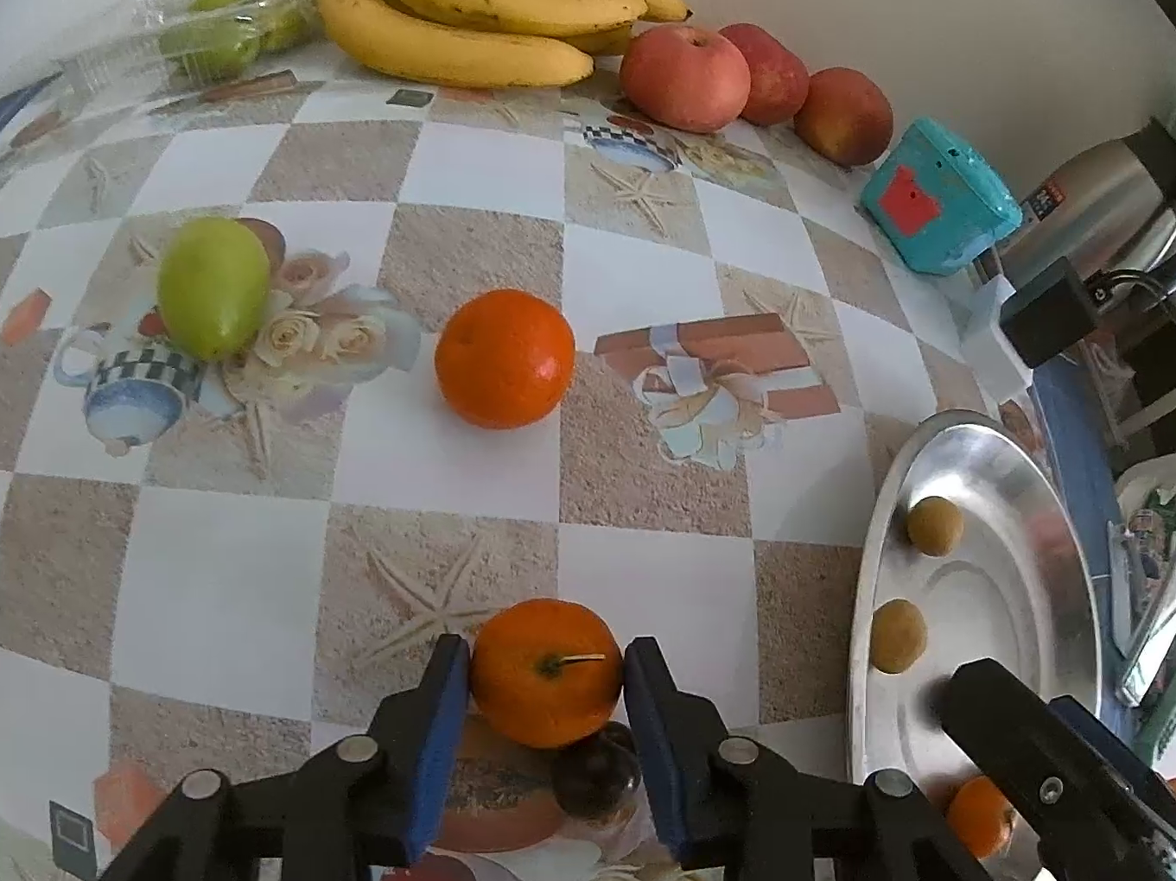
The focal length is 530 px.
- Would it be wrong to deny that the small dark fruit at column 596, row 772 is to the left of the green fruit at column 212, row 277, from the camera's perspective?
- no
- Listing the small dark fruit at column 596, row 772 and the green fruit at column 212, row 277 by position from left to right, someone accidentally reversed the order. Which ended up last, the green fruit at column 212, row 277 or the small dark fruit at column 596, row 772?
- the green fruit
